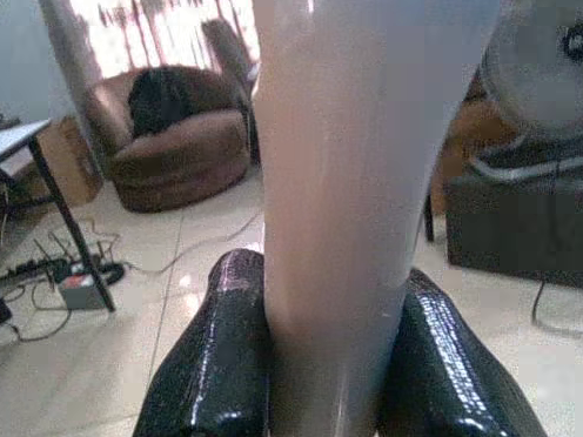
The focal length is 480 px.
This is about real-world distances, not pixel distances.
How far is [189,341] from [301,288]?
18mm

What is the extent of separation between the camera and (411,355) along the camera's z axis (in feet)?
0.227

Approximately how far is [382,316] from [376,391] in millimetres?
17

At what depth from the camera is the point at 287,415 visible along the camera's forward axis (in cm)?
7.6

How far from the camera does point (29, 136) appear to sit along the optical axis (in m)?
1.212

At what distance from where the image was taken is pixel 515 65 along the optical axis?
1.067 meters

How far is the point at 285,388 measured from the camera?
73 millimetres

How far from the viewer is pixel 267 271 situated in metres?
0.067

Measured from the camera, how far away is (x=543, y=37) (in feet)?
3.449

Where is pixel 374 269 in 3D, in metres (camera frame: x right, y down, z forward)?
(0.010, 0.006, 0.060)

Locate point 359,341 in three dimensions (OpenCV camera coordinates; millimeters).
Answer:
(9, 17, 66)

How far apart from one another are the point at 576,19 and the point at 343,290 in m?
1.235

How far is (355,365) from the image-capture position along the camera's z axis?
0.226 ft

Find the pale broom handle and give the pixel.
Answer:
(357, 162)

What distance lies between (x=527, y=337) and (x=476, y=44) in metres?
1.135
